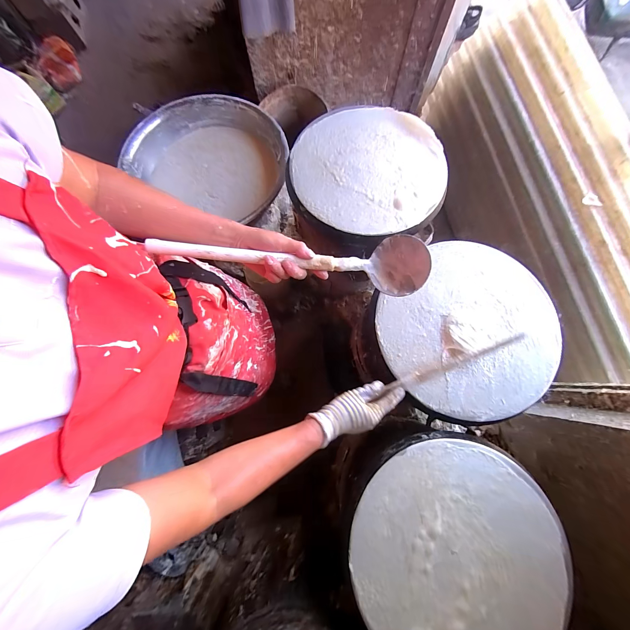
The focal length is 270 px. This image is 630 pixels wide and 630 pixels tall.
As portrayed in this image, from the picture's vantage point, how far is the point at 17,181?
0.19m

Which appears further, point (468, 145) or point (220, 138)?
point (468, 145)

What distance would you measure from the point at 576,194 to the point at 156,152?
1518 millimetres

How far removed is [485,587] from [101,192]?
0.82 metres

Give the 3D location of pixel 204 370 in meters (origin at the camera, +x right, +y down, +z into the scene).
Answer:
(-0.175, 0.088, 0.435)

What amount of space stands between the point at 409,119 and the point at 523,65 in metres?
0.99

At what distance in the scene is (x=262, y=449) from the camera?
413 mm

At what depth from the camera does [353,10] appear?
103.6 cm

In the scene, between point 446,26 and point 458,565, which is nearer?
point 458,565

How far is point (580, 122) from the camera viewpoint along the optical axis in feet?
3.37

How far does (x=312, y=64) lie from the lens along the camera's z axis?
1.17 metres

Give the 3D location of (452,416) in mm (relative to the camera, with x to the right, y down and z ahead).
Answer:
(265, 195, 527)

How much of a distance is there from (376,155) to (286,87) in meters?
0.82

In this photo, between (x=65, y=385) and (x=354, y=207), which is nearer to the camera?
(x=65, y=385)

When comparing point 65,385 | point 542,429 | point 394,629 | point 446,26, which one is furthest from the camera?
point 446,26

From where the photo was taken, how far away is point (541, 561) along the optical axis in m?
0.46

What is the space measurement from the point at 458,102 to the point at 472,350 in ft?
4.52

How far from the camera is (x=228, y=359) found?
50.4cm

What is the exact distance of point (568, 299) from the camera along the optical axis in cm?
99.5

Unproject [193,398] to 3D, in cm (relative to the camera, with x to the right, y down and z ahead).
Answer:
(-20.3, 14.0, 45.7)

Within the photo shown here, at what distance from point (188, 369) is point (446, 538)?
0.51 meters

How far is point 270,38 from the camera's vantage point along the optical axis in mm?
1056

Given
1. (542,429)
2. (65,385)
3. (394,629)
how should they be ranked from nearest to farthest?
(65,385), (394,629), (542,429)
